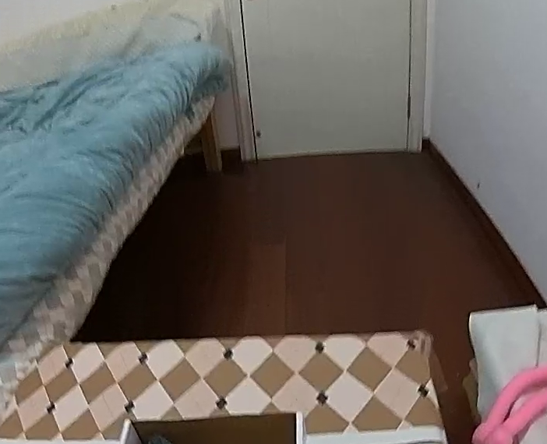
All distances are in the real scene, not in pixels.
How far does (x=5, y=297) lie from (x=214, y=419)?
0.424 metres

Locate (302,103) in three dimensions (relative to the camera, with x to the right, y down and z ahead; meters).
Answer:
(0.134, -0.608, 2.408)

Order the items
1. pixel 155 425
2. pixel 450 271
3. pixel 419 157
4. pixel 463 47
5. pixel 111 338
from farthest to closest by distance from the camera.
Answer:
1. pixel 419 157
2. pixel 463 47
3. pixel 450 271
4. pixel 111 338
5. pixel 155 425

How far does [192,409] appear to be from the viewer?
0.538 meters

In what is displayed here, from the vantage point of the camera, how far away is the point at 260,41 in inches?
88.84

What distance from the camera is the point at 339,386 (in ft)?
1.785

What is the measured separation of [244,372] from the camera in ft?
1.914

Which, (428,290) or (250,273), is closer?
(428,290)

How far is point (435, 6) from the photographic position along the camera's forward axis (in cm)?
205.4

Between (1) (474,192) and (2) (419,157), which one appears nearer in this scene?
(1) (474,192)

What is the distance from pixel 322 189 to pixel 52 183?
4.668 ft

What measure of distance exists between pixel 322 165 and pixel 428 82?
27.36 inches

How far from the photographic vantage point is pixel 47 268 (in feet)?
2.421

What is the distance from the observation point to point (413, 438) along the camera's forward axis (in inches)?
18.23

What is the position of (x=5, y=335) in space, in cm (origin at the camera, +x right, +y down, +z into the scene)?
(-42.8, 14.8, 66.1)

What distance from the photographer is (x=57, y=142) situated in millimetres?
1337

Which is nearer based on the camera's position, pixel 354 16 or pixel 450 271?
pixel 450 271

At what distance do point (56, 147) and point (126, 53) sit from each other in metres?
0.992

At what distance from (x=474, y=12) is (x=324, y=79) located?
35.27 inches

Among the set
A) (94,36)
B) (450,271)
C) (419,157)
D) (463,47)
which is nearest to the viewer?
(450,271)

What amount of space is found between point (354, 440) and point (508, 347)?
22.54 inches

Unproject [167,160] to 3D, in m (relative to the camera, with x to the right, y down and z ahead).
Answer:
(-0.326, -0.202, 1.471)

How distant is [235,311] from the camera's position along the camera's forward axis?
1.428 metres
